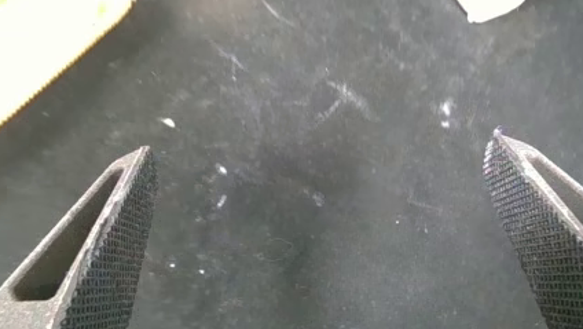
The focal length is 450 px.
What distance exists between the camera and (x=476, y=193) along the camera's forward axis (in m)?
0.235

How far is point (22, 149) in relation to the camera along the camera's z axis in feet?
0.714

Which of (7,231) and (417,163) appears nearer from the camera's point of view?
(7,231)

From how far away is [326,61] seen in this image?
0.835 feet

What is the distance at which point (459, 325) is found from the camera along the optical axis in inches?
8.22

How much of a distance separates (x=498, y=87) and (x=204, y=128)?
171 mm

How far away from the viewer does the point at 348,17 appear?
10.54 inches

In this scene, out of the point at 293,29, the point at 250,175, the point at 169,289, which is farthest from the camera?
the point at 293,29

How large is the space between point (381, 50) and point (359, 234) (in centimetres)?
11.1

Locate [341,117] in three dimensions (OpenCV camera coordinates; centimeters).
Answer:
(2.7, -2.5, 24.2)

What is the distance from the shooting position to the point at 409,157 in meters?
0.238

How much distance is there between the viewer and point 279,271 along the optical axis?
20.9cm

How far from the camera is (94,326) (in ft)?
0.264

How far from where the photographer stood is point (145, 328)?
19.5 centimetres

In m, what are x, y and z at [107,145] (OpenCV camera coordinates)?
(-0.093, -0.010, 0.223)

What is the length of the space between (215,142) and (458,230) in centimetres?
13.2

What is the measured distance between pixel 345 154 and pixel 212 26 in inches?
4.18

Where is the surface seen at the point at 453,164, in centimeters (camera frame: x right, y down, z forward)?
(8.7, 0.0, 23.9)

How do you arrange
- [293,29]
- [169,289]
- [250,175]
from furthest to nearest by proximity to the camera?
[293,29]
[250,175]
[169,289]

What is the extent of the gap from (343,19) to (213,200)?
0.438 ft

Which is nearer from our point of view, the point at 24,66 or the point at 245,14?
the point at 24,66

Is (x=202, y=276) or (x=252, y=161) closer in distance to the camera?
(x=202, y=276)

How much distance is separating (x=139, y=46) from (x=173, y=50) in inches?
0.75
